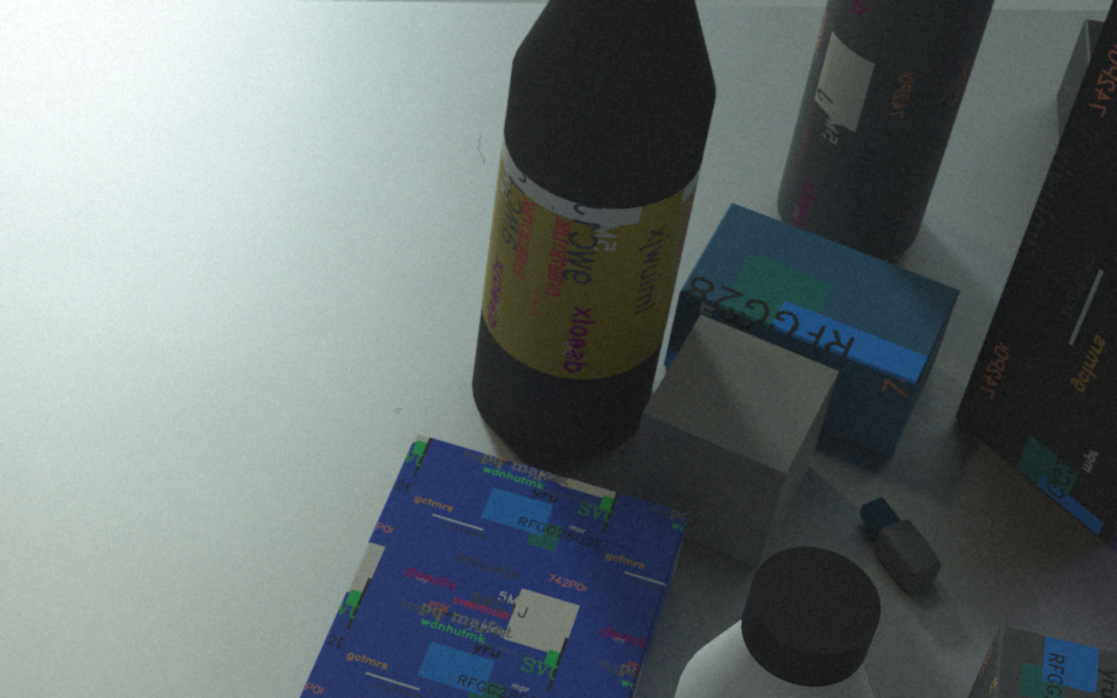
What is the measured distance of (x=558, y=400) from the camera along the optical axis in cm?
70.4

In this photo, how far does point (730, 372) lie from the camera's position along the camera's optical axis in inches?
27.36

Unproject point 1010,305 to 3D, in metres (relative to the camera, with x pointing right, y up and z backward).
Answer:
(0.145, 0.014, -0.710)

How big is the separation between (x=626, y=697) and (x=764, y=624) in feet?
0.445

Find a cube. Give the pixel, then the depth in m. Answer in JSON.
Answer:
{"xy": [730, 436], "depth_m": 0.677}

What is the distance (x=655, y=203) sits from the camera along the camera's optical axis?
645 mm

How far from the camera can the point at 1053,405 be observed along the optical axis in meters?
0.716

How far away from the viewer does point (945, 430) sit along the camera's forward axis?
2.470 feet

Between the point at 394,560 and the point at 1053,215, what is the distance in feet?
0.742

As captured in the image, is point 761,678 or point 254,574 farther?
point 254,574

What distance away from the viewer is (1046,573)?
2.350ft

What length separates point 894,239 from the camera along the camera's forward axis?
79.1 cm

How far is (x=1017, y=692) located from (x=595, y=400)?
263 mm

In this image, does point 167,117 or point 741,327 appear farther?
point 167,117

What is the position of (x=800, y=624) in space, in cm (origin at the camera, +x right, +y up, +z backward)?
(5.5, -6.2, -49.9)

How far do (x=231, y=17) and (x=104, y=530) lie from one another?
9.80 inches

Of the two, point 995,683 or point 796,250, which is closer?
point 995,683

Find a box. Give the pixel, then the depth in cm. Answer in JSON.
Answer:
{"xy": [824, 317], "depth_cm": 72.9}

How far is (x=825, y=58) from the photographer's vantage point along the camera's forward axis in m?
0.747
